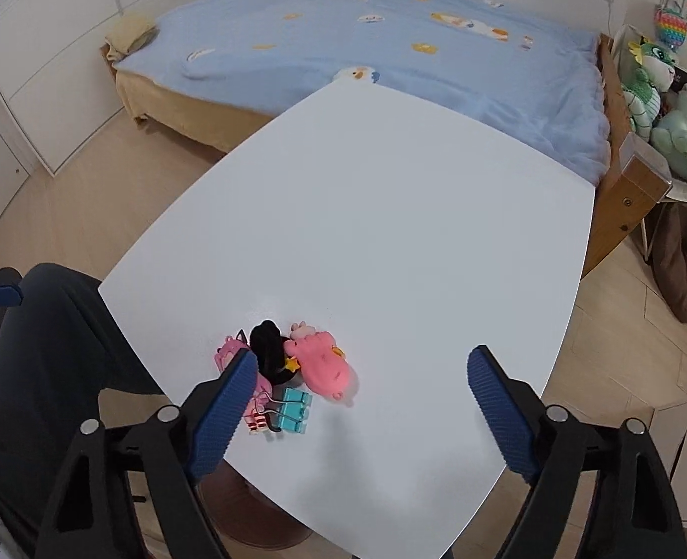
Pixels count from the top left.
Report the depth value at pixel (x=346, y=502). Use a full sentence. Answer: The depth of pixel (x=346, y=502) is 14.6 cm.
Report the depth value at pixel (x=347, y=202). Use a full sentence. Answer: The depth of pixel (x=347, y=202) is 24.2 cm.
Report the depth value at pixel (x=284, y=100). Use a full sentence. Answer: The depth of pixel (x=284, y=100) is 48.6 cm.
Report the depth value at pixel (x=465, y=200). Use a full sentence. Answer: The depth of pixel (x=465, y=200) is 23.6 cm.
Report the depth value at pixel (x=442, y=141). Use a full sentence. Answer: The depth of pixel (x=442, y=141) is 27.2 cm.
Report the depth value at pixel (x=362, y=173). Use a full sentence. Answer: The depth of pixel (x=362, y=173) is 25.6 cm.
